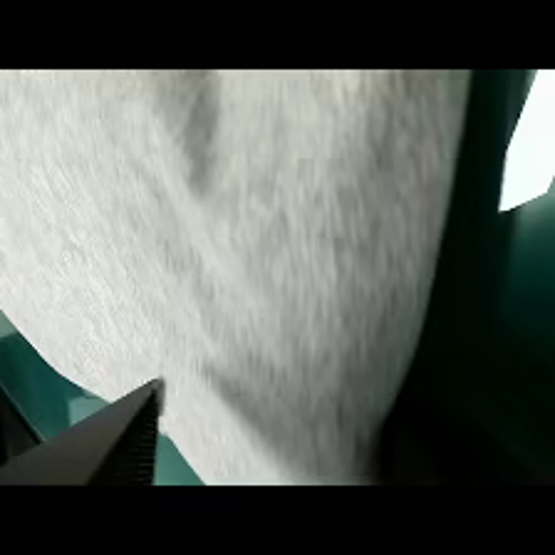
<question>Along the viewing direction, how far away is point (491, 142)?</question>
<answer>About 10.1 cm from the camera.</answer>
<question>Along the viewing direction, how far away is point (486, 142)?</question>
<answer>About 10.2 cm from the camera.</answer>
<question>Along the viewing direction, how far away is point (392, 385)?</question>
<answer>About 12.6 cm from the camera.</answer>
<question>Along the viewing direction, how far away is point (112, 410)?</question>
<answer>About 14.0 cm from the camera.</answer>
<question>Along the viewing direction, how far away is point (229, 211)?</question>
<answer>About 12.7 cm from the camera.</answer>
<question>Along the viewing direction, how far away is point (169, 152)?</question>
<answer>About 13.4 cm from the camera.</answer>
